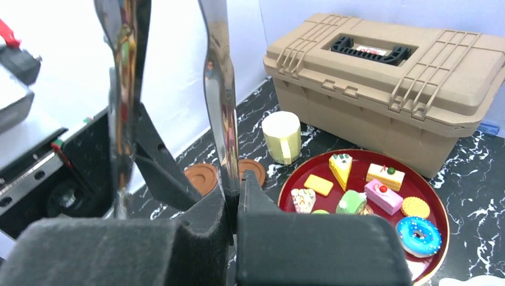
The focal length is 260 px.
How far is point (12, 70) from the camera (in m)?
0.118
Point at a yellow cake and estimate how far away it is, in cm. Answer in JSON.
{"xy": [388, 176], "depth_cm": 51.0}
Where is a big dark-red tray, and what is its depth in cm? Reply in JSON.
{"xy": [416, 187], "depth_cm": 51.7}
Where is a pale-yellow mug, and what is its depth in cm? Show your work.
Location: (281, 122)
Edge pixels: (280, 111), (282, 163)
Size in the image = sqrt((282 - 280)^2 + (163 - 111)^2) = 52 px
Actual size: about 12.2 cm
Depth = focal length * actual size / size in the image = 260 * 12.2 / 52 = 61.0 cm
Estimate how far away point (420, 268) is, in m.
0.418
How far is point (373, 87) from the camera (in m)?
0.469
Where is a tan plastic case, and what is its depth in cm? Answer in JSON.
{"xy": [402, 108], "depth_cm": 43.3}
